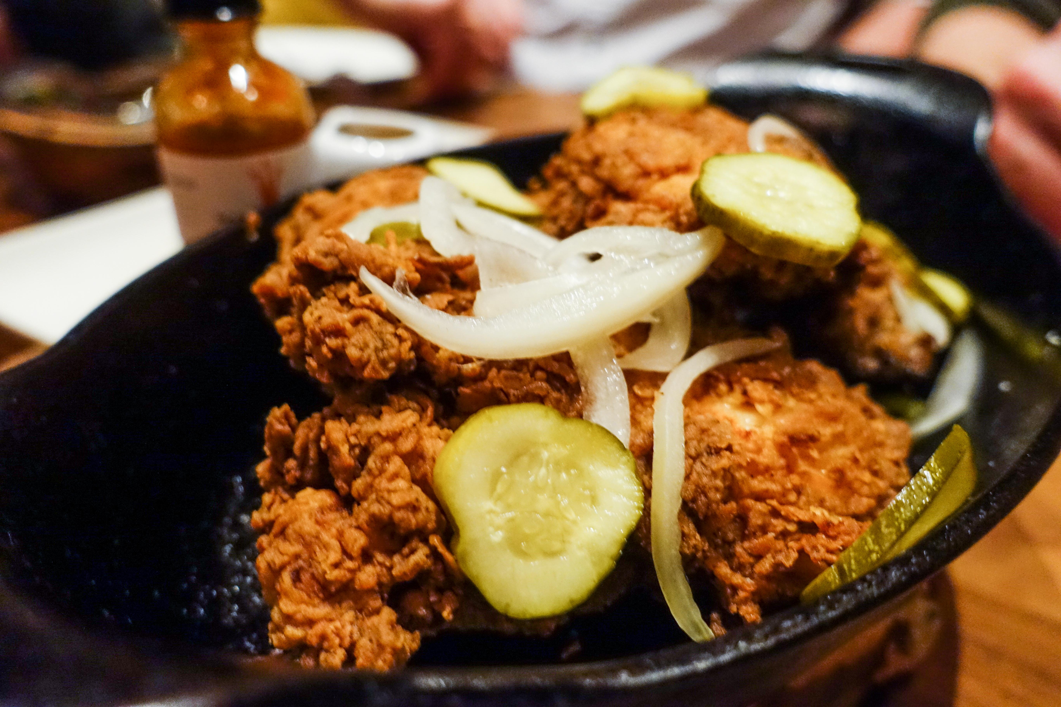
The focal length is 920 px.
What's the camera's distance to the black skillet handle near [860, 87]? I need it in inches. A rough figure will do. 13 inches
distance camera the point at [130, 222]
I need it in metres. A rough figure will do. 0.41 metres
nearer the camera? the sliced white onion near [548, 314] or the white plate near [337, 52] the sliced white onion
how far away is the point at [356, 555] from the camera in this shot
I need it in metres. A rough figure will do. 0.19 metres
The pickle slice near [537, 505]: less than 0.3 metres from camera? yes
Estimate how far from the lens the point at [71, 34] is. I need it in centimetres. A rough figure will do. 81 centimetres
